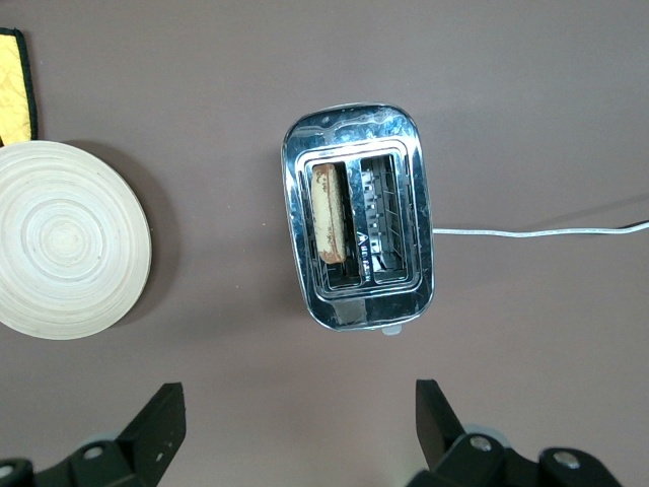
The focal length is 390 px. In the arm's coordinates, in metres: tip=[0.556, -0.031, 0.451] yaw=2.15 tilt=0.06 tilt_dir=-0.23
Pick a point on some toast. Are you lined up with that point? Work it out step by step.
Toast: at (331, 213)
Going straight down, the gripper lands at: (324, 261)
Error right in the image ≈ 0.008 m
Error up in the image ≈ 0.052 m
Image right, in the arm's axes = (cos(yaw), sin(yaw)) = (cos(2.15), sin(2.15)) = (-0.547, 0.837)
Image up, in the arm's axes = (-sin(yaw), cos(yaw)) = (-0.837, -0.547)
Move = error right × image right + error up × image up = 0.008 × (-0.547, 0.837) + 0.052 × (-0.837, -0.547) = (-0.048, -0.022) m
Goal = tip + move = (0.556, -0.031) + (-0.048, -0.022) = (0.508, -0.053) m
Length of the move = √((-0.048)² + (-0.022)²) = 0.053 m
Lined up (within 0.02 m)? 0.053 ≥ 0.02, so no
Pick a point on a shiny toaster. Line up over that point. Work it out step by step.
Shiny toaster: at (421, 203)
Going straight down, the gripper lands at: (324, 261)
Error right in the image ≈ 0.105 m
Error up in the image ≈ 0.060 m
Image right, in the arm's axes = (cos(yaw), sin(yaw)) = (cos(2.15), sin(2.15)) = (-0.547, 0.837)
Image up, in the arm's axes = (-sin(yaw), cos(yaw)) = (-0.837, -0.547)
Move = error right × image right + error up × image up = 0.105 × (-0.547, 0.837) + 0.060 × (-0.837, -0.547) = (-0.108, 0.055) m
Goal = tip + move = (0.556, -0.031) + (-0.108, 0.055) = (0.448, 0.024) m
Length of the move = √((-0.108)² + 0.055²) = 0.121 m
Lined up to begin with (within 0.02 m)? 0.121 ≥ 0.02, so no
